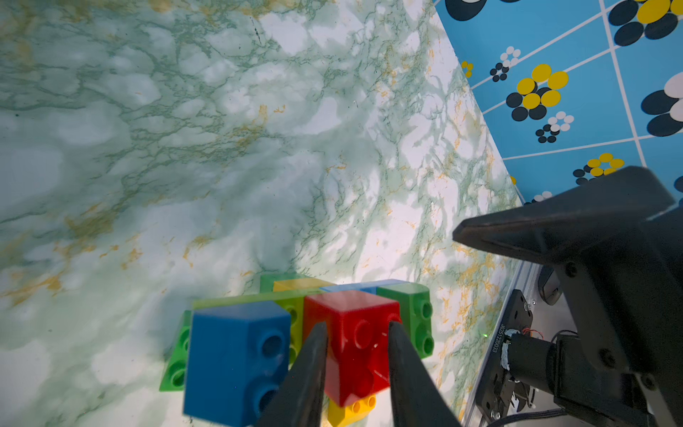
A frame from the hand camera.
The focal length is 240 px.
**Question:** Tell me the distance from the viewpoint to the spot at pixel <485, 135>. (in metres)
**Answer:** 0.449 m

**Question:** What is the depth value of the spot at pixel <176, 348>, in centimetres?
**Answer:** 13.5 cm

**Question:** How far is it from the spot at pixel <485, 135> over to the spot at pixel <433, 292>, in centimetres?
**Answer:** 30.1 cm

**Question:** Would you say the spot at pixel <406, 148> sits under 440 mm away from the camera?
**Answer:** yes

